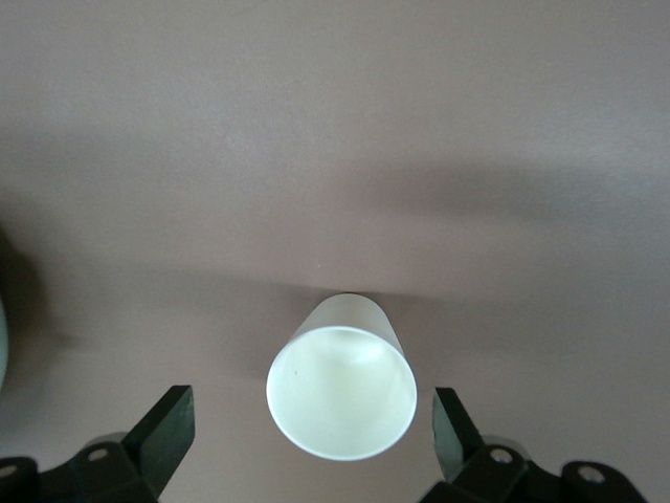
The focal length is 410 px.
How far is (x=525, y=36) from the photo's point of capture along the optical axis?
0.23m

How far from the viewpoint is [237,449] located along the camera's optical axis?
0.32 metres

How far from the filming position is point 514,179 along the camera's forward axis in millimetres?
254

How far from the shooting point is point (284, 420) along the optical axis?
21.6 centimetres

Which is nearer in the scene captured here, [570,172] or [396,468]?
[570,172]

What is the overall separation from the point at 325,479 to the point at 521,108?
0.986 feet

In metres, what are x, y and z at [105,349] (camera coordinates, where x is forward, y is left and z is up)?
(0.304, 0.176, -0.070)

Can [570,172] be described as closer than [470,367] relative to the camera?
Yes

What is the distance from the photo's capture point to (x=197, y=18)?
9.67 inches

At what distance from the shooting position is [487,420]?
29.4cm

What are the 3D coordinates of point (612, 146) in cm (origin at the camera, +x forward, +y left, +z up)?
(24.5, -16.7, 6.7)

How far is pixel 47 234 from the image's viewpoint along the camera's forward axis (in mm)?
286

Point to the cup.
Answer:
[341,394]

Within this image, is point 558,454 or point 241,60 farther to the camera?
point 558,454

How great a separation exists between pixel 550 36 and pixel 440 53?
63mm

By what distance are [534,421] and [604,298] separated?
10.1 cm

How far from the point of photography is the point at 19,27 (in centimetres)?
25.5

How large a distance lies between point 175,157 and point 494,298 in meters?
0.23
